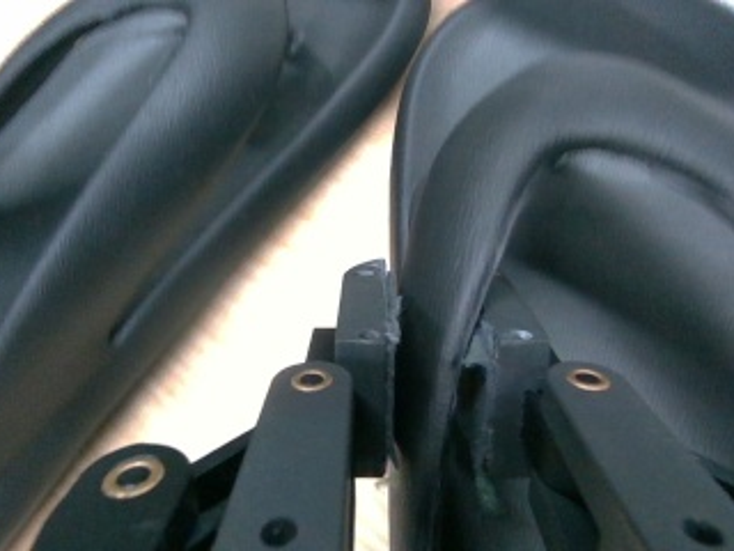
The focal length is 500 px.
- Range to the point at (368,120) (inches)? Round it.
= 7
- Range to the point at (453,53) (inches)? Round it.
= 6
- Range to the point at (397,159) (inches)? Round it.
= 5
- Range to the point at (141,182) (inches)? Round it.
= 5
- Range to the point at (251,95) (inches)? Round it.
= 5
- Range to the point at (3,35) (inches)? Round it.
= 9
